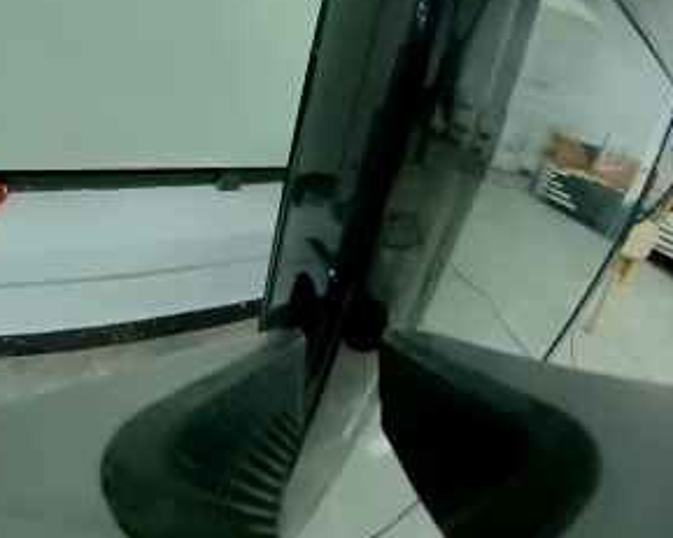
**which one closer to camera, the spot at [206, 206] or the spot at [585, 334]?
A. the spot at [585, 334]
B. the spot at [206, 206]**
B.

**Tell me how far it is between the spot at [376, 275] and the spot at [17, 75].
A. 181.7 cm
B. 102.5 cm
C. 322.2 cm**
B.

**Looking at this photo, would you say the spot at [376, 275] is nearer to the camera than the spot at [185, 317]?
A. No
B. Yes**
B.

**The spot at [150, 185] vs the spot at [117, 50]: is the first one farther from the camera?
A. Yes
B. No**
A.

